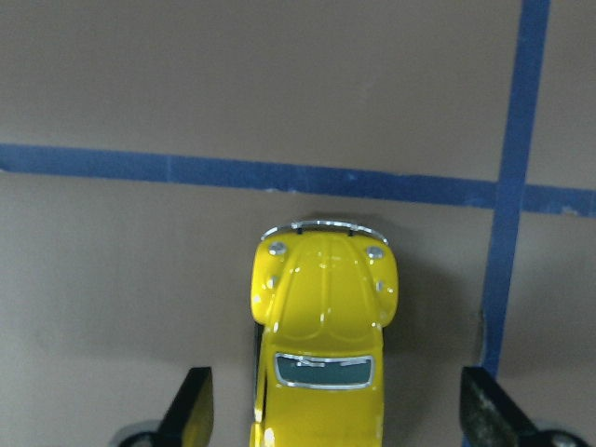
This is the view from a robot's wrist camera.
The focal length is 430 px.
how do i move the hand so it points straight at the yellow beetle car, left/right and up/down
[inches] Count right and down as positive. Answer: (-0.2, -1.6)
